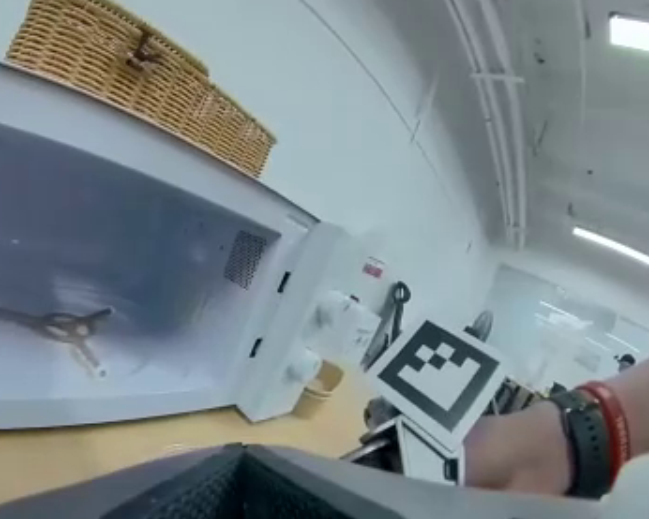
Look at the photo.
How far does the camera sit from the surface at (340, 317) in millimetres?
319
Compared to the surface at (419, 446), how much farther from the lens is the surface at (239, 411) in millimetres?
187
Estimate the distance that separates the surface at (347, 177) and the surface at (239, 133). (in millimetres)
1458
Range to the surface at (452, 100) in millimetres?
2579
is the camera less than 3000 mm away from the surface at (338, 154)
Yes.
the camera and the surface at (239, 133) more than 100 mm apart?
Yes.
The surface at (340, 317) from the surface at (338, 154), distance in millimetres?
1450
